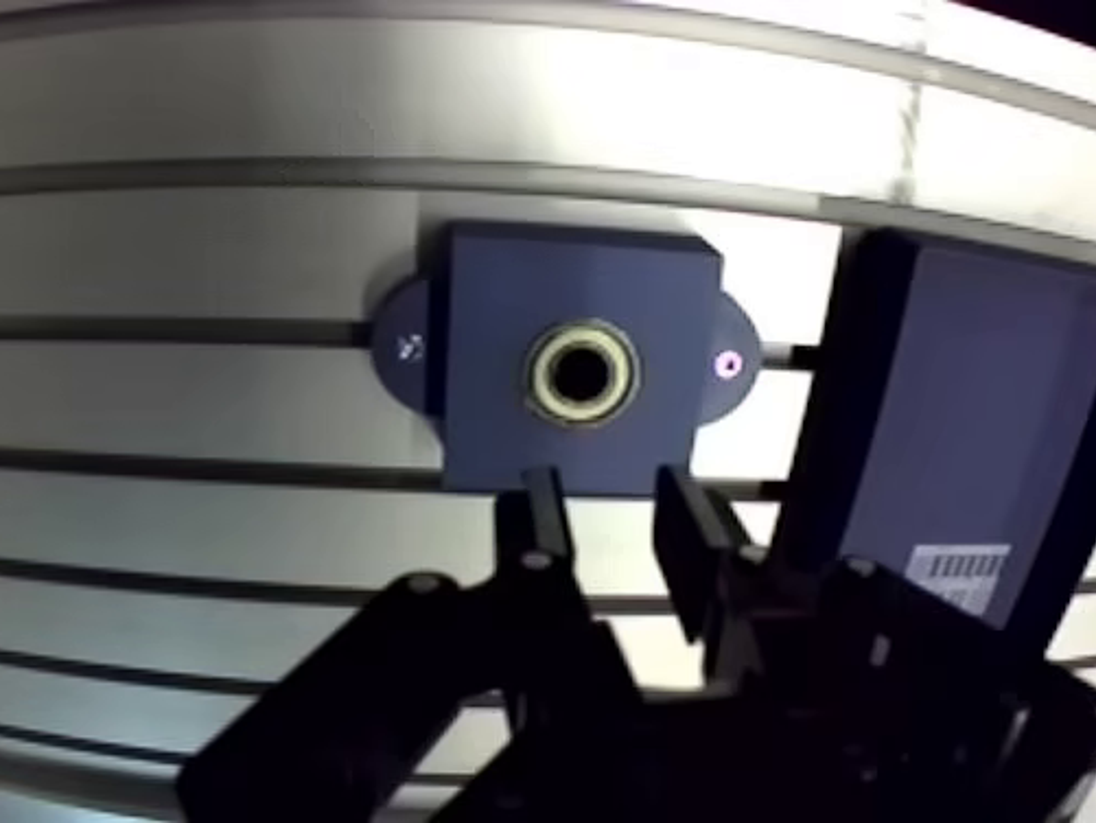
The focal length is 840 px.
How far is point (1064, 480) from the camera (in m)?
0.272
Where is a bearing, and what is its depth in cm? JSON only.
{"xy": [583, 377], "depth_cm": 23.4}
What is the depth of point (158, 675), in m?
0.320
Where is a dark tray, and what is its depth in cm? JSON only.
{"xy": [983, 416], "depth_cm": 26.0}
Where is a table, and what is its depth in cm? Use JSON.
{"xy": [86, 263], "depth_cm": 24.3}
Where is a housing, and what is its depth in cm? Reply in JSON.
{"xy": [480, 307], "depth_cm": 22.6}
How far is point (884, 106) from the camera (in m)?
0.221
